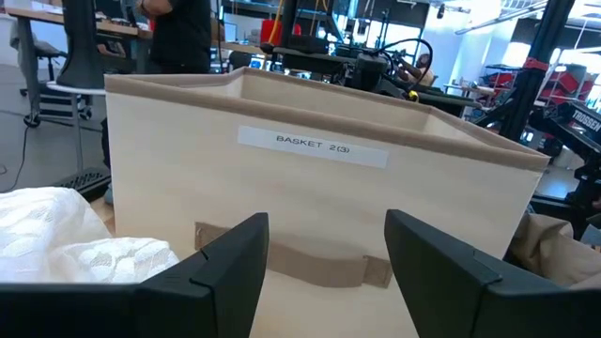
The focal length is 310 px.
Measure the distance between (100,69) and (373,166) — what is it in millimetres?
1953

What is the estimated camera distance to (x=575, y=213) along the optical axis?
735 mm

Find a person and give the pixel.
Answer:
(178,27)

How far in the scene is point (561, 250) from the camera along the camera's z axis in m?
0.381

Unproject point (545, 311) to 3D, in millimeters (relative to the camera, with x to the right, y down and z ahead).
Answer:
(37, 21, 46)

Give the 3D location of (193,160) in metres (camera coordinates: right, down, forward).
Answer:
(-0.075, -0.008, 0.210)

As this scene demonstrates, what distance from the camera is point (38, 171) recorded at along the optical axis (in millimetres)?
2006

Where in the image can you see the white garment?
[74, 249]

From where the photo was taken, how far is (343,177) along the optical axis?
203 millimetres

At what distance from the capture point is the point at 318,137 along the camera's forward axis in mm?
196

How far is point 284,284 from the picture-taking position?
243 millimetres

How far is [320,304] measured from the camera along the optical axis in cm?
24.7

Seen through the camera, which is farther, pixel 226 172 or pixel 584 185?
pixel 584 185

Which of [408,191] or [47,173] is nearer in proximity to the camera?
[408,191]

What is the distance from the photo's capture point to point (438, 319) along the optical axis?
0.074 metres

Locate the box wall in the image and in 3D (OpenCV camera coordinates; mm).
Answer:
[310, 188], at (5, 11, 208)

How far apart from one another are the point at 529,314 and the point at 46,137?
3.374m

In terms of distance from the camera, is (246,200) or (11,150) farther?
(11,150)

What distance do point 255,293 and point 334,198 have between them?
0.423 ft

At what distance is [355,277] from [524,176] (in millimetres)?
132
